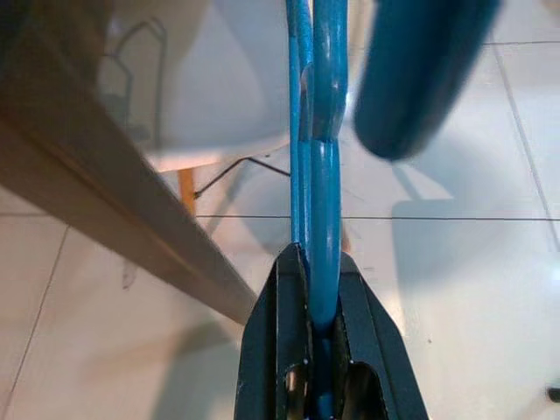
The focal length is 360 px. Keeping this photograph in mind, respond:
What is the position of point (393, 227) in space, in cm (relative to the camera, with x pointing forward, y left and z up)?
(76.6, -24.5, -4.6)

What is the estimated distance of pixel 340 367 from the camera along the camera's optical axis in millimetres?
68

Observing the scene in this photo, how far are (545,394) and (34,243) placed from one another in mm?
1095

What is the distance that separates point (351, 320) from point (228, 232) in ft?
2.38

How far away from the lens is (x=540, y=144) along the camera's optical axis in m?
0.84

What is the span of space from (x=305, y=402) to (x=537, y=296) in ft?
2.64

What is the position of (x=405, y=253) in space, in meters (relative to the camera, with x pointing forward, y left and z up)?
(0.735, -0.262, -0.098)

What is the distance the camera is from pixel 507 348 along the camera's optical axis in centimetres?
64.2

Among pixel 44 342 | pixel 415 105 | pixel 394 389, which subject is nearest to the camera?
pixel 394 389

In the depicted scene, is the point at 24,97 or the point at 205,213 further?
the point at 205,213

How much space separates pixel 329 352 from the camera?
7.2 cm

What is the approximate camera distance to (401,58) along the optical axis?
8.2cm

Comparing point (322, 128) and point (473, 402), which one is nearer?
point (322, 128)

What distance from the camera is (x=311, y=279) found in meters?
0.07

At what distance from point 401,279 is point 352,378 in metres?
0.69

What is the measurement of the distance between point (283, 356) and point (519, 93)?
1.08 metres

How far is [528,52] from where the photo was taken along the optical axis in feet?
3.10

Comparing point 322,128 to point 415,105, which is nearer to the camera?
point 322,128

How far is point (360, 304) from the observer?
76 mm

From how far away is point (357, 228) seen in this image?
2.522 ft

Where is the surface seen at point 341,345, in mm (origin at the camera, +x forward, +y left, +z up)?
(68, -12, -27)

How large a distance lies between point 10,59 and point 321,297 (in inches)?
3.09

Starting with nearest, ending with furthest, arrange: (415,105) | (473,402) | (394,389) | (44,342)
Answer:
(394,389) → (415,105) → (473,402) → (44,342)
